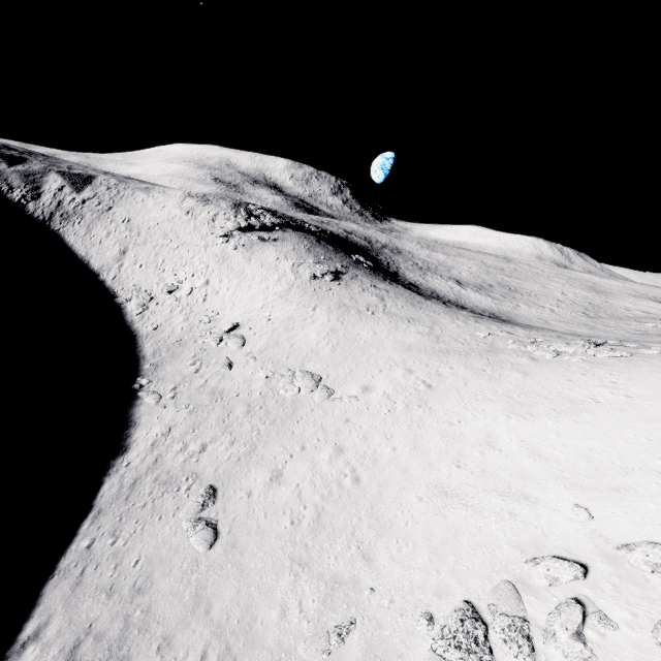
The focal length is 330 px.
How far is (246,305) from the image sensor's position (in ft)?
109

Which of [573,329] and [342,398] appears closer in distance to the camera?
[342,398]

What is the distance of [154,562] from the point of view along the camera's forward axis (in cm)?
1178

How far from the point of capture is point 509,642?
7684mm

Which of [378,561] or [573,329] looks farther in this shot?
[573,329]

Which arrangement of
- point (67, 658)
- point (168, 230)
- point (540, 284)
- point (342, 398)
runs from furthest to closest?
point (540, 284)
point (168, 230)
point (342, 398)
point (67, 658)

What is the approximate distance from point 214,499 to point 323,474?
16.1 ft

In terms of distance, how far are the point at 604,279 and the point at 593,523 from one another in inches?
3421

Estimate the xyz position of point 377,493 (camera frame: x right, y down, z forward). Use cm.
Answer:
(193, 669, 1359)

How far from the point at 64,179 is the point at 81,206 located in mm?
5864

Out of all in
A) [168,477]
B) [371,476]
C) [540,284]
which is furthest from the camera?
[540,284]

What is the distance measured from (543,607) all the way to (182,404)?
20.5 meters

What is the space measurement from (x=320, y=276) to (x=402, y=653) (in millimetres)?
32784

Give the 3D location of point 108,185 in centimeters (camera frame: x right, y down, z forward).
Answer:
(-2861, -1874, 4269)

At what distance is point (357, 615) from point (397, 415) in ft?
33.2

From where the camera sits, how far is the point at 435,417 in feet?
56.5

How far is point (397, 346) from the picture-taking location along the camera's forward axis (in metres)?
26.2

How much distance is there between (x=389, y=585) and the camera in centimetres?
984

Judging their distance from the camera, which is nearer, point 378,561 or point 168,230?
point 378,561

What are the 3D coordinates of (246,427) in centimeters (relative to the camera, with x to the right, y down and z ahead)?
(-496, 569, 1948)

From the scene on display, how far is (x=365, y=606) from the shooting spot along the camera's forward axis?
30.9 feet

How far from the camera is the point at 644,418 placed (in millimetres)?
13016

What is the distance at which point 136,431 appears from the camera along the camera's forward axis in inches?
765
